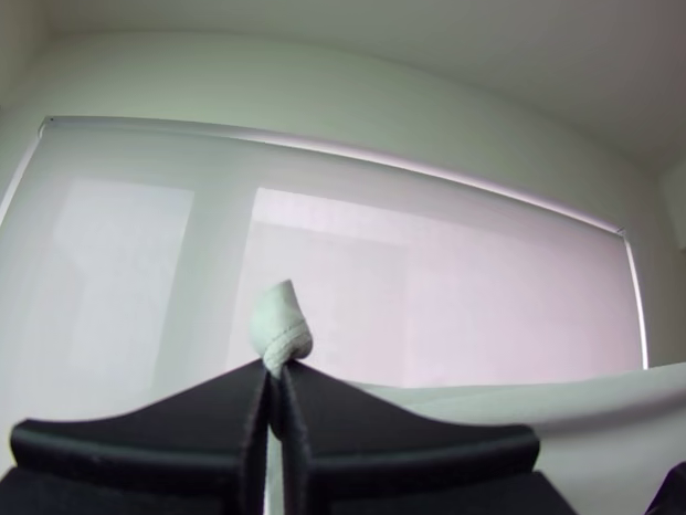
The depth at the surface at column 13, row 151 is 634 millimeters.
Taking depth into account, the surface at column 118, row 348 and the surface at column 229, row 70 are 700 millimeters apart.
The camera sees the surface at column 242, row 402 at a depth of 66 millimeters.
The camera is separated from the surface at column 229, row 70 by 842 millimeters.
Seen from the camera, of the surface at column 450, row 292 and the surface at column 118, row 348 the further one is the surface at column 450, row 292.
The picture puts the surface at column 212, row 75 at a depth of 825 millimeters.
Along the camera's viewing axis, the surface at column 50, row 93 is 706 millimeters out.
